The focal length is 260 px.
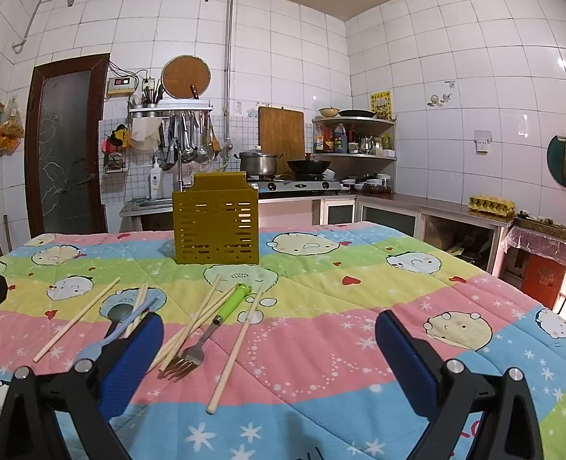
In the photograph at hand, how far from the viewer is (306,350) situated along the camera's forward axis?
217 mm

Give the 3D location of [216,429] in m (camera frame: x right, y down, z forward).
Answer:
(-0.042, 0.131, 0.127)

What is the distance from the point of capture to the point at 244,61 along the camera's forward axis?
1739 mm

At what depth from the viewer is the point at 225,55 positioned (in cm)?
164.8

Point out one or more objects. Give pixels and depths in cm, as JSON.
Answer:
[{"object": "fork", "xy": [200, 341], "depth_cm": 22.5}]

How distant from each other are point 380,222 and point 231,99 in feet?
4.62

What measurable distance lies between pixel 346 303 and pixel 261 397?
0.17 m

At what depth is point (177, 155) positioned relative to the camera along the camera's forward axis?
155.7cm

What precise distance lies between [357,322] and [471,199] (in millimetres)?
1527

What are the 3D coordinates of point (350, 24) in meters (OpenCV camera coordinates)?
(0.788, -2.264, 2.078)

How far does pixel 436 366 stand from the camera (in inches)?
2.51

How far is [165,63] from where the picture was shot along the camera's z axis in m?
1.43

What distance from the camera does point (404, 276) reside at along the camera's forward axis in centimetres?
35.3

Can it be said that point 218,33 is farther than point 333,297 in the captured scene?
Yes

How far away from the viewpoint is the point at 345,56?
222.9 cm

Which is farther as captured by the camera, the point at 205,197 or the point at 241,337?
the point at 205,197

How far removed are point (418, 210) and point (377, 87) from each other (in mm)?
1424
